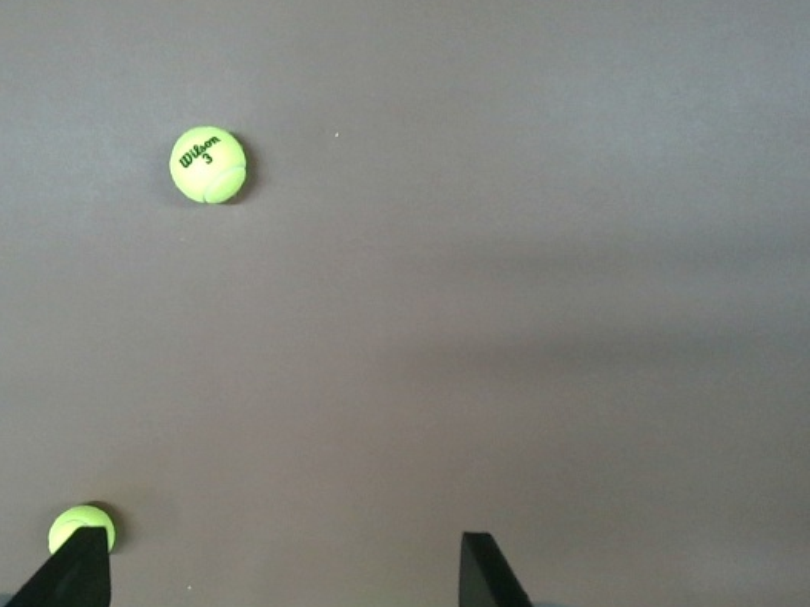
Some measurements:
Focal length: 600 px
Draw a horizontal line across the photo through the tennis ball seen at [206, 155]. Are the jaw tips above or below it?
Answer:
below
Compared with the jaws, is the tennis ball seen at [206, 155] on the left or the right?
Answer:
left
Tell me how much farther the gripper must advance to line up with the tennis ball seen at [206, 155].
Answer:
0.374 meters
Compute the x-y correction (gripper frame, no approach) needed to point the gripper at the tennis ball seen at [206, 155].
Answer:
left by 0.092 meters, then up by 0.191 meters
